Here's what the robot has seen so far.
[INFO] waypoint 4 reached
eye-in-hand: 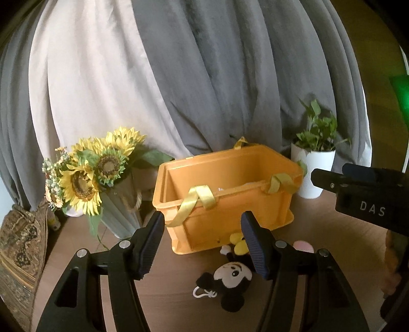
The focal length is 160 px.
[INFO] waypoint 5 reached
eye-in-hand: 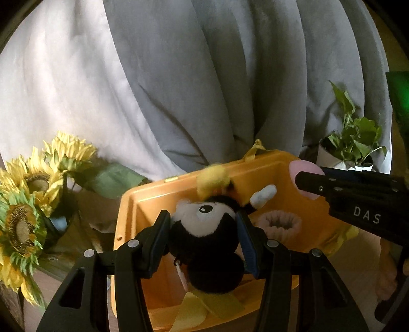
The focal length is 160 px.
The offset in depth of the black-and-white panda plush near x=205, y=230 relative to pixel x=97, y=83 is -2.7 inches.
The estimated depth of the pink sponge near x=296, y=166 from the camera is 6.1 inches.
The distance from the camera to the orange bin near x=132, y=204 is 8.2 inches.
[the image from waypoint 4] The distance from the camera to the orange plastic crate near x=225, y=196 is 10.0 inches.
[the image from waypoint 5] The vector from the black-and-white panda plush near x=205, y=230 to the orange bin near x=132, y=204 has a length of 5.8 inches.
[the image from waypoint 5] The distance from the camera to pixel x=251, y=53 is 9.9 inches.
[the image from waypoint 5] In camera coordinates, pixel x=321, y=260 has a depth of 2.2 inches.
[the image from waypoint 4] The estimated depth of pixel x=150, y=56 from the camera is 13.8 inches.
